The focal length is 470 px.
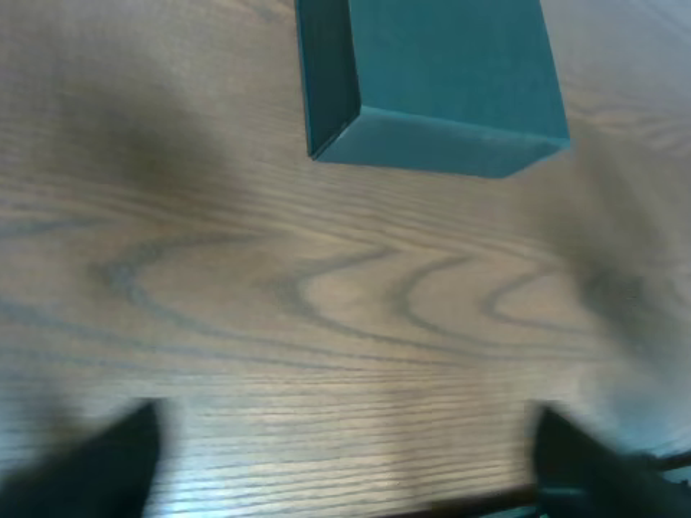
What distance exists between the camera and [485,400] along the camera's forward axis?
401mm

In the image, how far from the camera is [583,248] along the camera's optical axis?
507 millimetres

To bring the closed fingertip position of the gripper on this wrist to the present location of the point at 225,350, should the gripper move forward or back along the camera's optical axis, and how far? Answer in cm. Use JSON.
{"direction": "forward", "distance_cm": 21.1}

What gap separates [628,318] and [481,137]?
31.1 centimetres

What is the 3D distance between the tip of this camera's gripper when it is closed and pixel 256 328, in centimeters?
23.2

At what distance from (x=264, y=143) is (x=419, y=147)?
12.0 centimetres

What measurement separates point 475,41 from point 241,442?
1.098 feet

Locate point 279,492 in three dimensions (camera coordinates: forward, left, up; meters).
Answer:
(0.305, 0.043, -0.153)

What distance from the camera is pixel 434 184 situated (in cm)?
42.1

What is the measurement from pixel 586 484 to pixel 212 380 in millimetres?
260

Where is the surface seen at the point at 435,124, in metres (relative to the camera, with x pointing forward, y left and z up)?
(0.328, -0.063, 0.094)

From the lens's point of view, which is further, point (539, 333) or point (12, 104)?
point (539, 333)

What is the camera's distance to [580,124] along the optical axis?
55.1cm

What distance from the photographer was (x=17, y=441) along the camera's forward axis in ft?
0.81

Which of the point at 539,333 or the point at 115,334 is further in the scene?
the point at 539,333

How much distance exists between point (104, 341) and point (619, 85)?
0.67 meters

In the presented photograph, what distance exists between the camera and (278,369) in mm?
321

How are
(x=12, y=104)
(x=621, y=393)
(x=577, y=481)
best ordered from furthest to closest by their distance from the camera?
(x=621, y=393) → (x=12, y=104) → (x=577, y=481)

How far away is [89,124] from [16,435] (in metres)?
0.19

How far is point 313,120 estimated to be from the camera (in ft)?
1.19

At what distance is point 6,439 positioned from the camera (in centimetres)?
24.3

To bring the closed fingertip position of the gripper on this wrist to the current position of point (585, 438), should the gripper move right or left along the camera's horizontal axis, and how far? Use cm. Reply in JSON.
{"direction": "right", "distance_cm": 4.0}

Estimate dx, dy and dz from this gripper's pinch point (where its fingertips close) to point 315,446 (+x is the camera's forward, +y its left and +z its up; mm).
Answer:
(227, 19, -96)

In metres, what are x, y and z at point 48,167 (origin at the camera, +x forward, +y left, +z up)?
(0.278, 0.178, 0.055)

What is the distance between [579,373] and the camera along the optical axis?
46.4 centimetres

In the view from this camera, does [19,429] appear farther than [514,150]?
No

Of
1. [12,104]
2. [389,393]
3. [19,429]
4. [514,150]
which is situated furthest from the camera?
[514,150]
